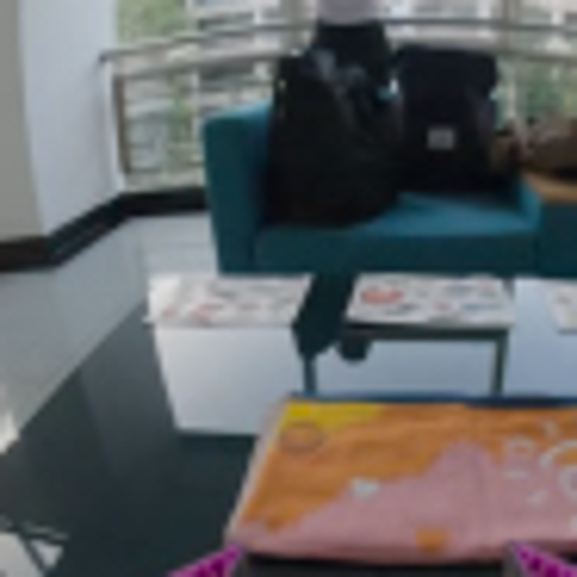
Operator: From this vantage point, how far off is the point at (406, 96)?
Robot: approximately 1.447 m
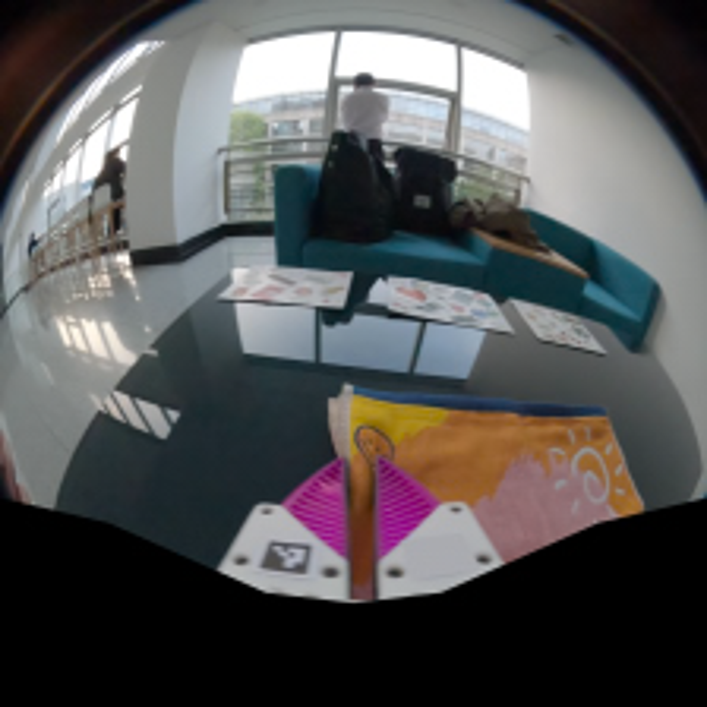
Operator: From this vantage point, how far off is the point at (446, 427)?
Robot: approximately 0.227 m
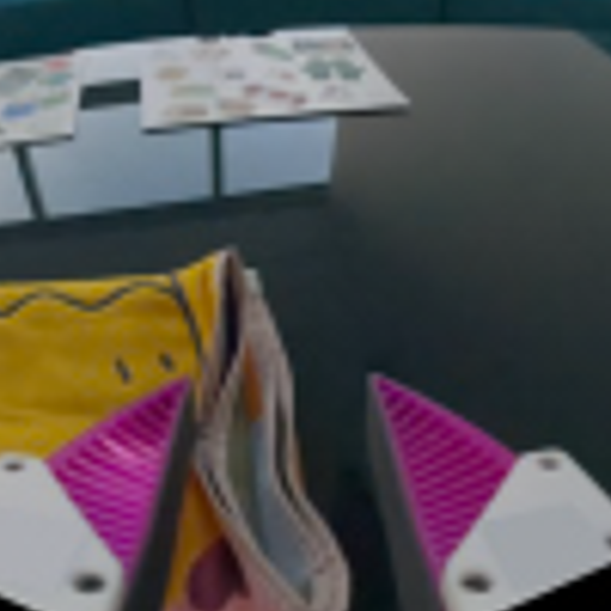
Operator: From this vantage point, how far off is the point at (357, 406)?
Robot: approximately 0.233 m
